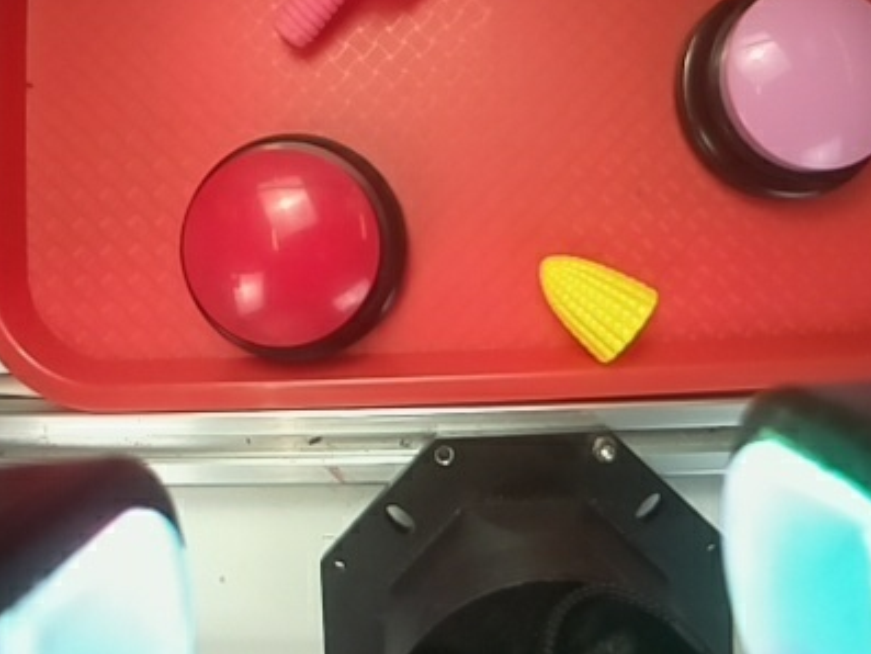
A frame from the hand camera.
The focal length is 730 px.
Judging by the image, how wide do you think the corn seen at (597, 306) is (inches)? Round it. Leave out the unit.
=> 1
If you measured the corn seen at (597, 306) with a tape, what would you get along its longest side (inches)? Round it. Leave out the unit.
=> 2
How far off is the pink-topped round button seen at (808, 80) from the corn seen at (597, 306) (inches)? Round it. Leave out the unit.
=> 5
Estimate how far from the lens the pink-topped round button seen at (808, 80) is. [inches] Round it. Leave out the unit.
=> 11
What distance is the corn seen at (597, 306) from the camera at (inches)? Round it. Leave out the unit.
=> 11
